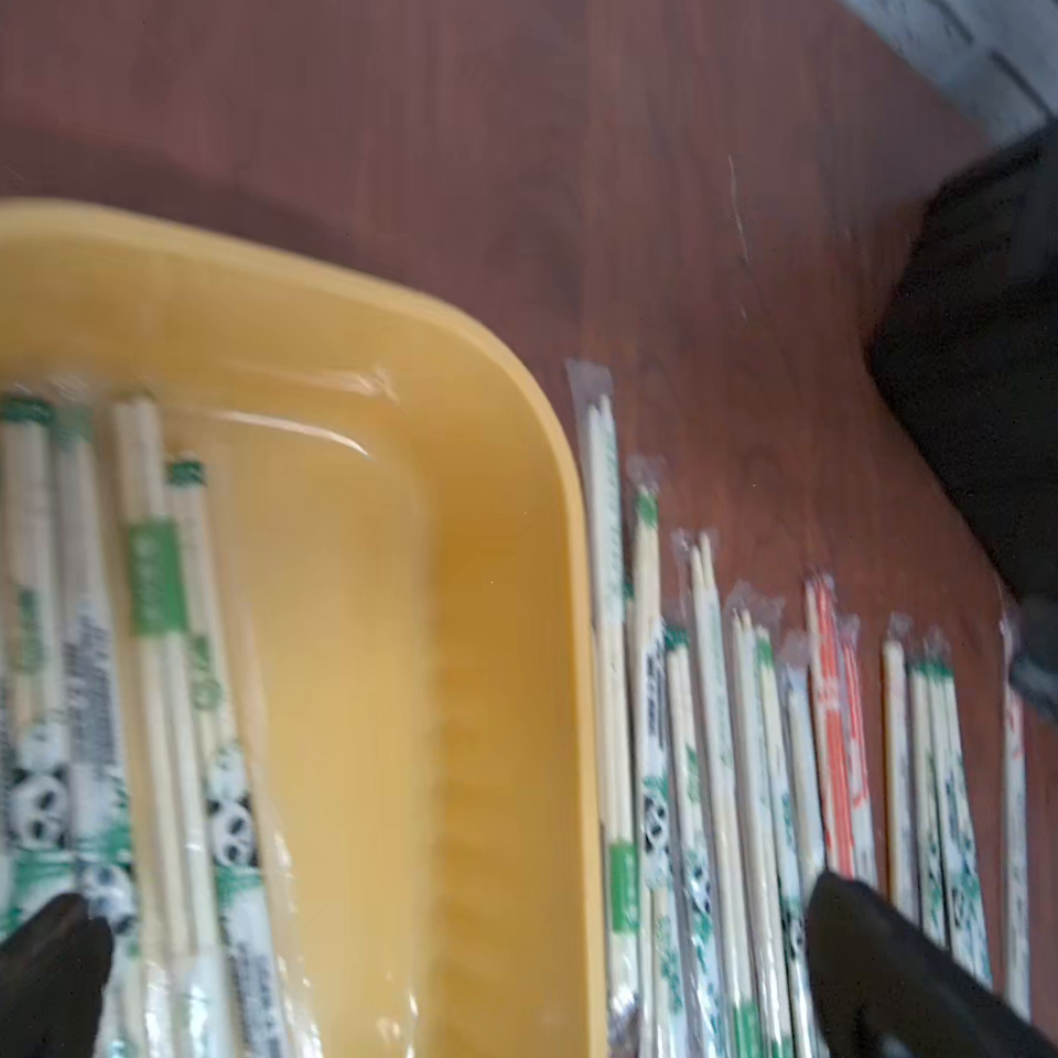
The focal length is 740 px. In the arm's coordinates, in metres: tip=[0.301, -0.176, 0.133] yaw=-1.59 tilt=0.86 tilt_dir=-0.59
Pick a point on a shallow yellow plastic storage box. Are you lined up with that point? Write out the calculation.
Shallow yellow plastic storage box: at (397, 508)
Where the gripper would land if lowered straight down: (229, 778)
Offset right in the image: about 0.047 m
Offset up in the image: about 0.071 m
Image right, in the arm's axes = (cos(yaw), sin(yaw)) = (cos(-1.59), sin(-1.59)) = (-0.019, -1.000)
Image up, in the arm's axes = (-sin(yaw), cos(yaw)) = (1.000, -0.019)
Move = offset right * image right + offset up * image up = 0.047 * (-0.019, -1.000) + 0.071 * (1.000, -0.019) = (0.070, -0.048) m
New position = tip + move = (0.301, -0.176) + (0.070, -0.048) = (0.371, -0.224) m
Distance to move = sqrt(0.070^2 + (-0.048)^2) = 0.085 m
Lined up (within 0.02 m)? 0.085 >= 0.02, so no
